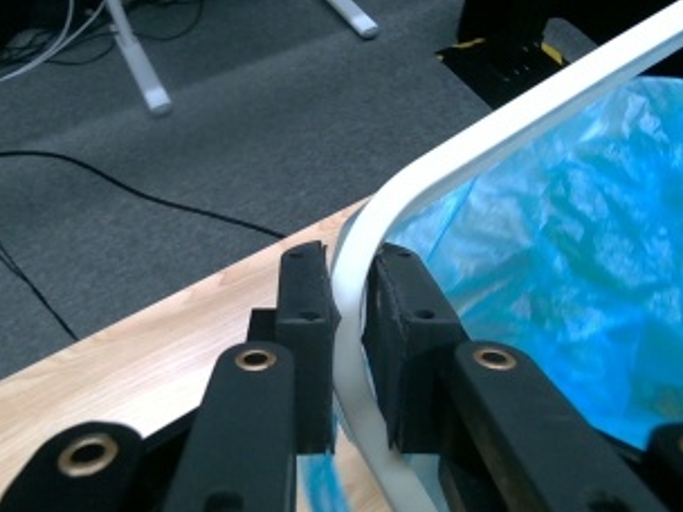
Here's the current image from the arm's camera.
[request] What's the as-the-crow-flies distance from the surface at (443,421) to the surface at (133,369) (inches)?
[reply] The distance is about 16.6 inches.
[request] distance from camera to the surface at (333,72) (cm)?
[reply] The depth is 157.8 centimetres.
